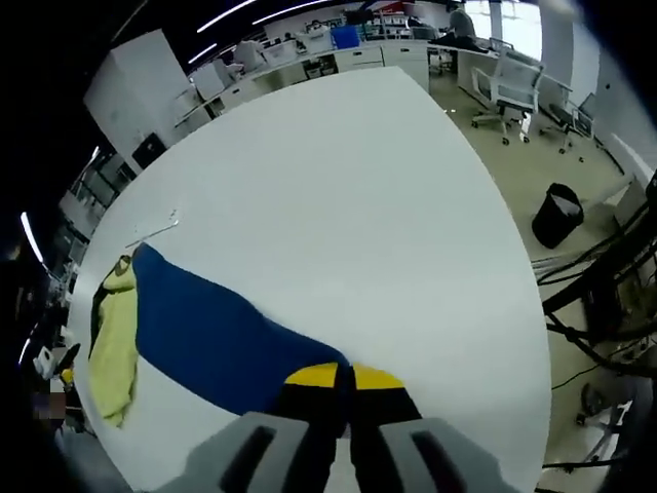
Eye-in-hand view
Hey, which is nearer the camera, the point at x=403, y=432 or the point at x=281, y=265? the point at x=403, y=432
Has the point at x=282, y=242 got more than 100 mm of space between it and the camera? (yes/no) yes
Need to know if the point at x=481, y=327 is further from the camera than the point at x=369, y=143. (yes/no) no
